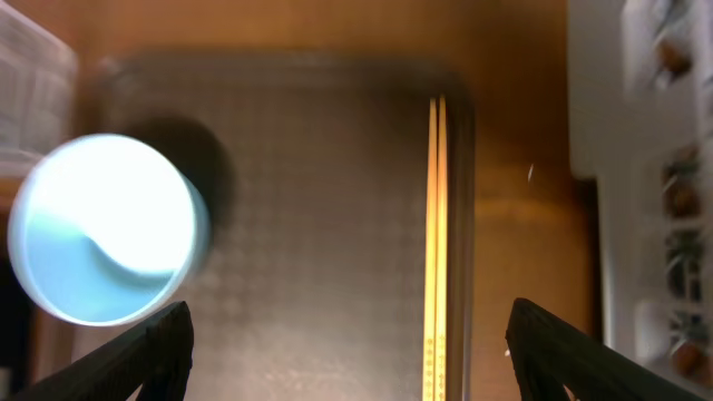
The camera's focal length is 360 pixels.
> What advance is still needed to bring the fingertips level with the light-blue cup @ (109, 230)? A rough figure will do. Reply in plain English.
The forward distance from the fingertips along the approach axis to the light-blue cup @ (109, 230) is 16 cm.
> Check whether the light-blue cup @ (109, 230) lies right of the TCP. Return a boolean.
false
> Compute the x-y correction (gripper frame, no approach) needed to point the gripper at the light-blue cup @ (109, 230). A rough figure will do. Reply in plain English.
The in-plane displacement from the gripper axis to the light-blue cup @ (109, 230) amounts to 18 cm to the left and 6 cm down.
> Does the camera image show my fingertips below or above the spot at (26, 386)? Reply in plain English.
The fingertips appear above the spot at (26, 386) in the camera image.
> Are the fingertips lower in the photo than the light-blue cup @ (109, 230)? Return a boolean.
True.
